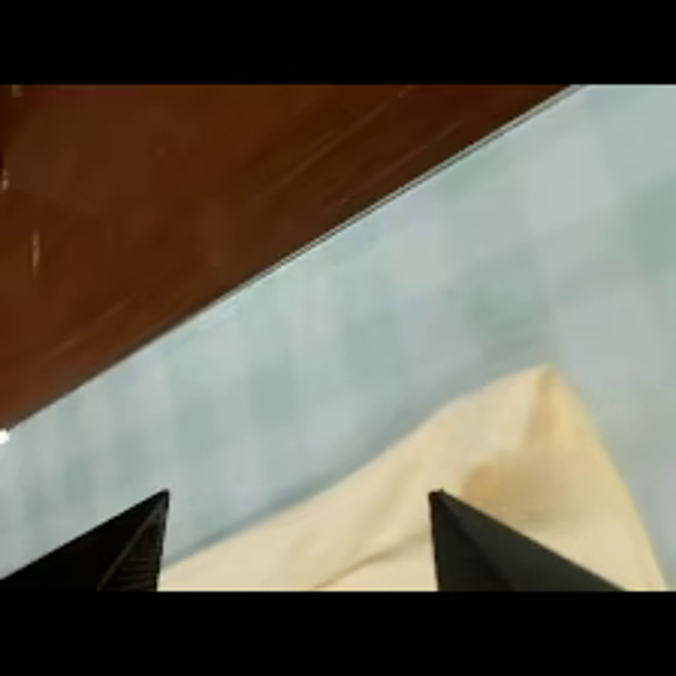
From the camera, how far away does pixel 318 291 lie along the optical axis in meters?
0.415

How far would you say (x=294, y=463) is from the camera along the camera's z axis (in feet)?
1.361

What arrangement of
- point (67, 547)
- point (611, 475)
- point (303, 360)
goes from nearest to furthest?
point (67, 547)
point (611, 475)
point (303, 360)

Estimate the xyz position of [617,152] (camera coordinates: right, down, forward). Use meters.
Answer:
(0.141, -0.097, 0.303)

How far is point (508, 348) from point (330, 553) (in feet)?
0.512

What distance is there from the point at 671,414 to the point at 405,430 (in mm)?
128

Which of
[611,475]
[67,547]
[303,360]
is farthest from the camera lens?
[303,360]

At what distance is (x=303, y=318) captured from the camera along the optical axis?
16.60 inches

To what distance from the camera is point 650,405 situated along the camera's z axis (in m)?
0.285

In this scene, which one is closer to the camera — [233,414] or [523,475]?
[523,475]

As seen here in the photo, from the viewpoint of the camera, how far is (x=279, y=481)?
16.63 inches

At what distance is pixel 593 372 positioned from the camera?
30.3 centimetres

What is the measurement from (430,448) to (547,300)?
94 millimetres

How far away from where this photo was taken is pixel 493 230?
0.340 m

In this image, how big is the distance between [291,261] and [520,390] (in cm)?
17.1

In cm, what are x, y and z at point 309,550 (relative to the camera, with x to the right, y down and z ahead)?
(0.9, 10.3, 40.8)

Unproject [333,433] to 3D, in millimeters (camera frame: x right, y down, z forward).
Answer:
(23, 33, 396)

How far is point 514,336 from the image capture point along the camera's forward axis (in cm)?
32.8

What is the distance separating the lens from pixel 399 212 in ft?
1.242

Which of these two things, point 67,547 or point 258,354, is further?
point 258,354

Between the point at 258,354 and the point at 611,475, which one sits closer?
the point at 611,475

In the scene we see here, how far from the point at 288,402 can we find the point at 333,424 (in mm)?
38

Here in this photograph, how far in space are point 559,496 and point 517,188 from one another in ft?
0.480
